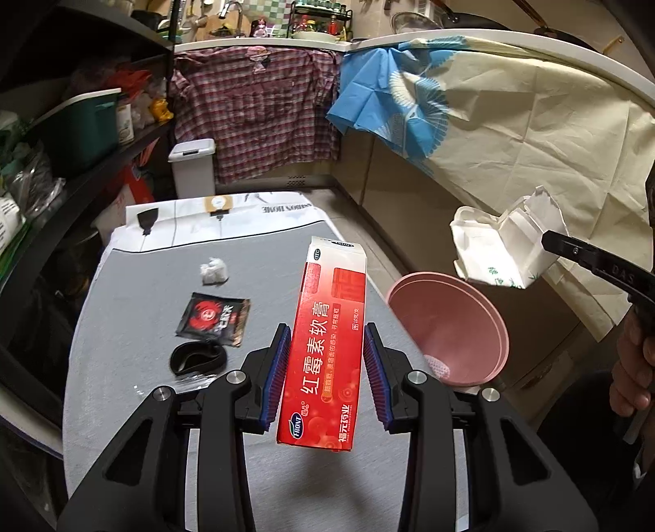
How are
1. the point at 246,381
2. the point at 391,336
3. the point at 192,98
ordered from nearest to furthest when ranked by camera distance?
the point at 246,381 < the point at 391,336 < the point at 192,98

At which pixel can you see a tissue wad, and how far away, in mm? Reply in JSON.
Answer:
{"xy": [213, 271], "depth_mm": 338}

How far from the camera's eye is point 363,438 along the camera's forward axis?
0.207 meters

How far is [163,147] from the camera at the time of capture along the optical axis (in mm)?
872

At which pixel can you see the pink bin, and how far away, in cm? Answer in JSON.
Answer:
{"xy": [450, 332], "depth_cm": 51.0}

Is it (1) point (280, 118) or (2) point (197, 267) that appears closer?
(2) point (197, 267)

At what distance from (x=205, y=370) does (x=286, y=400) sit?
190 millimetres

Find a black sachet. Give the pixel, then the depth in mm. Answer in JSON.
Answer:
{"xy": [213, 319], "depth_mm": 293}

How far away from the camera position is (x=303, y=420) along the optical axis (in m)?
0.091

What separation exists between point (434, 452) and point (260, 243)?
42.2cm

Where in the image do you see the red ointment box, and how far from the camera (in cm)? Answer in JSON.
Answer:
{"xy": [326, 348], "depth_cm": 11.0}

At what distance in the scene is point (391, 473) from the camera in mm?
176

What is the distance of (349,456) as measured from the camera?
190 millimetres

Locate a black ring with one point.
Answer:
(199, 358)

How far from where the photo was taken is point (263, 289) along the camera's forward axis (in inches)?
13.77

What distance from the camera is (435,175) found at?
558mm

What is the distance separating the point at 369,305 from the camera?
33.8cm

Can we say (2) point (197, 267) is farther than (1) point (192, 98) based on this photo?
No

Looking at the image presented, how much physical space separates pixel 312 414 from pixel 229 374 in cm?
4.1

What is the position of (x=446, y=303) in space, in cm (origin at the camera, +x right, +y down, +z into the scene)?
(25.5, 7.9, 49.9)

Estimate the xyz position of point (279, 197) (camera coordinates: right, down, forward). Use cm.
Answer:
(-10.7, -15.2, 53.9)

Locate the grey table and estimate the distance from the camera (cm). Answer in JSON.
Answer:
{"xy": [123, 327], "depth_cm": 25.1}

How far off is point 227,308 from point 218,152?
0.997 metres
